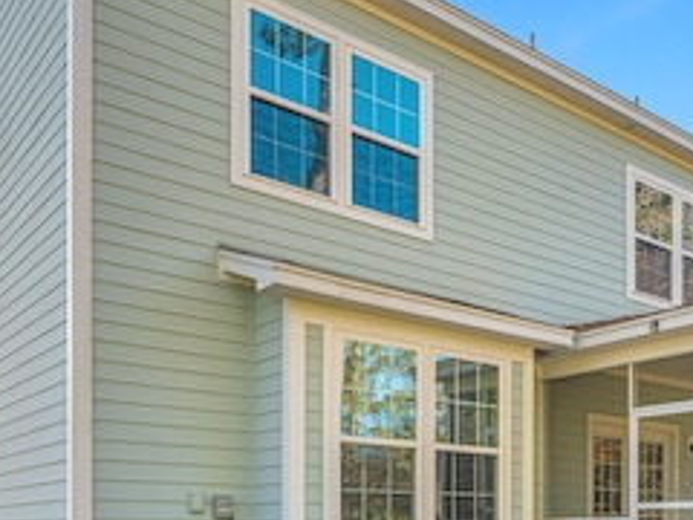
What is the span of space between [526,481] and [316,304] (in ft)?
8.85

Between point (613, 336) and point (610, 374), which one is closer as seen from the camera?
point (613, 336)

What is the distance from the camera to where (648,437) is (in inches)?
444

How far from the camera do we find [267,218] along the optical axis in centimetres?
863

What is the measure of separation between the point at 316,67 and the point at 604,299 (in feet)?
14.4

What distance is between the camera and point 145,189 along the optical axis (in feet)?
26.4

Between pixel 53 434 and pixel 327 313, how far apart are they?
6.97ft

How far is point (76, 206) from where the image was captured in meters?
7.65

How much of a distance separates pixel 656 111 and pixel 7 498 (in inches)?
318

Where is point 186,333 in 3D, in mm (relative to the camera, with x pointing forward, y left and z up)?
(8055, 1177, -580)

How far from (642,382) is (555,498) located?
1.84 m

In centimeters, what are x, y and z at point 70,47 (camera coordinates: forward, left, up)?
(787, 191, 152)

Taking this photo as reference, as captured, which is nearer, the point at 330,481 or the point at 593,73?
the point at 330,481

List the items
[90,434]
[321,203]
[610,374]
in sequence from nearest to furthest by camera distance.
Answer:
[90,434] → [321,203] → [610,374]

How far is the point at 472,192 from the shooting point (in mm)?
10099

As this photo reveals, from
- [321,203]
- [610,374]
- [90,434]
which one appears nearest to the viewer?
[90,434]

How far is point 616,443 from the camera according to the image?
436 inches

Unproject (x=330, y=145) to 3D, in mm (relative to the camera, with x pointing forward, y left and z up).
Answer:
(9098, 97, 1004)

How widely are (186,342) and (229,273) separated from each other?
25.0 inches

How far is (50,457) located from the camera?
7694 mm

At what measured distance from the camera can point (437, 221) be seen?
9.74 metres

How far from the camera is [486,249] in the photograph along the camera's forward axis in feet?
33.2

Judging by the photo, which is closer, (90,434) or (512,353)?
(90,434)
